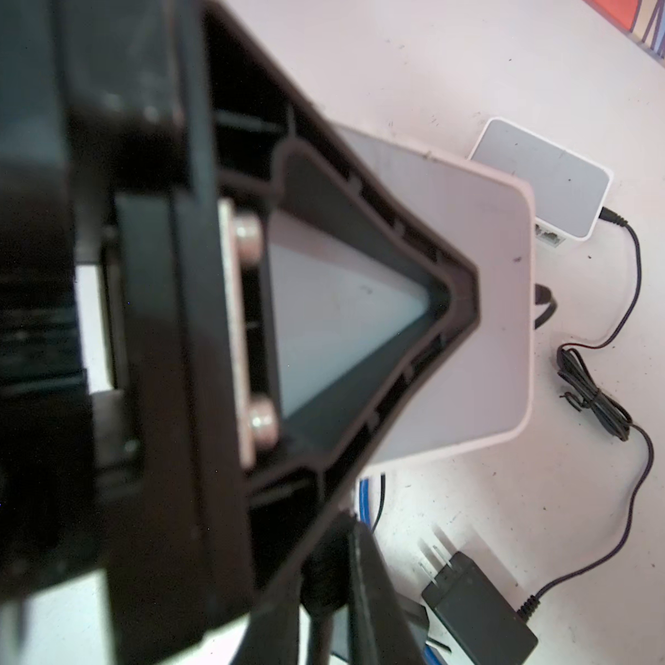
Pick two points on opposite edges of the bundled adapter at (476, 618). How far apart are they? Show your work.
Real span ≈ 3.4 cm
Opposite edges: (454, 638), (502, 596)
Apparent span = √((502 - 454)² + (638 - 596)²) = 64 px
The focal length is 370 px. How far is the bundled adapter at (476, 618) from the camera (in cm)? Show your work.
Distance = focal length · real span / apparent span = 370 · 3.4 / 64 = 19.7 cm
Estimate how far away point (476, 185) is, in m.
0.097
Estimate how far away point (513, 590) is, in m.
0.229
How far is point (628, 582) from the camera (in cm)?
23.1
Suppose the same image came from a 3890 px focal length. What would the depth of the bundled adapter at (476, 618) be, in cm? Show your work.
Distance = focal length · real span / apparent span = 3890 · 3.4 / 64 = 206.7 cm
